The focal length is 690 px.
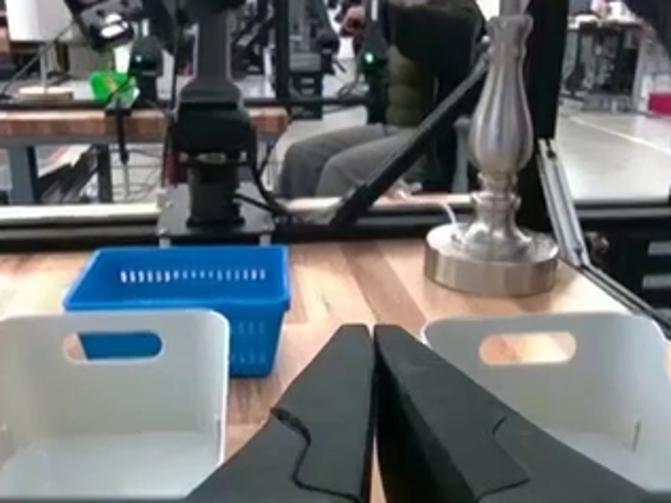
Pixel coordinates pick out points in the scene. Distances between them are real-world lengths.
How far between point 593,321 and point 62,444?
0.327m

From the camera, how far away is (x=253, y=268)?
0.559m

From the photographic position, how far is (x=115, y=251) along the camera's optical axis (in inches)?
21.31

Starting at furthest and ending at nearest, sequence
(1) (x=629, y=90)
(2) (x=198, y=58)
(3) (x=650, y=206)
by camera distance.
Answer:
(1) (x=629, y=90) → (3) (x=650, y=206) → (2) (x=198, y=58)

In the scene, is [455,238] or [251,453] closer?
[251,453]

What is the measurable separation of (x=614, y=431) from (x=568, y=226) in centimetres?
34.7

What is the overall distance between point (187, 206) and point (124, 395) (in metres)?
0.395

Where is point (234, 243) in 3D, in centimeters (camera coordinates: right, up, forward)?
(-10.9, 0.9, 74.1)

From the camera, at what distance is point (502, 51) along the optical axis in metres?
0.616

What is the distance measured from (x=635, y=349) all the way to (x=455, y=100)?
41.0cm

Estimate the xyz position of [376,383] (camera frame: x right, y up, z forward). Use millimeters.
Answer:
(5, -16, 86)

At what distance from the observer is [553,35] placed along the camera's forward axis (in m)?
0.716

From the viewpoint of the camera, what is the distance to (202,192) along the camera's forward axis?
74.2cm

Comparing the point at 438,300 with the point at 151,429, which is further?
the point at 438,300

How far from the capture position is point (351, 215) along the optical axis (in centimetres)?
77.3

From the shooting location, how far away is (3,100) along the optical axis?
72.37 inches

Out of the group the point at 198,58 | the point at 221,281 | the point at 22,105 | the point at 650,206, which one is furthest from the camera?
the point at 22,105

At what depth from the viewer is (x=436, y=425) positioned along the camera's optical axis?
7.3 centimetres

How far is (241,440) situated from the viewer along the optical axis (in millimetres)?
429

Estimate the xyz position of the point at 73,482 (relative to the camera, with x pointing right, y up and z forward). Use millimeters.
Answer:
(-148, -130, 384)

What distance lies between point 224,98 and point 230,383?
35.3cm

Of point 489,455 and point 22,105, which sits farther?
point 22,105

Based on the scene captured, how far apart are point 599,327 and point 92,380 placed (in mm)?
306
